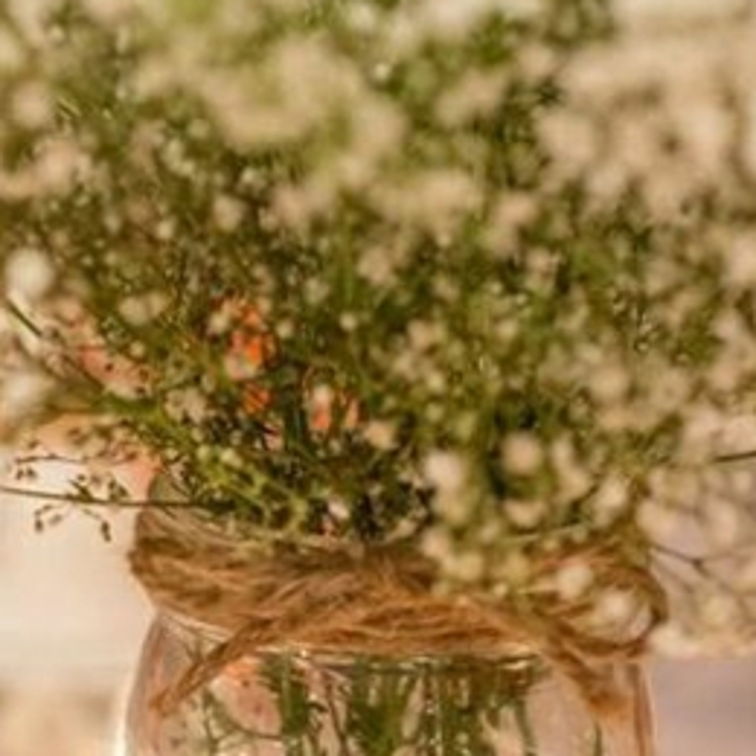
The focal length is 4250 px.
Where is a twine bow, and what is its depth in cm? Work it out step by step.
Pixel: (382, 600)
Edges: (135, 574), (658, 620)
Size in pixels = √((658 − 135)² + (620 − 574)²) = 525 px
True size ≈ 8.5 cm
Depth = focal length × true size ÷ size in pixels = 4250 × 8.5 ÷ 525 = 68.8 cm
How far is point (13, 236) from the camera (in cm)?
66.4
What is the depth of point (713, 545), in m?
0.734
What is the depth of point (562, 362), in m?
0.645
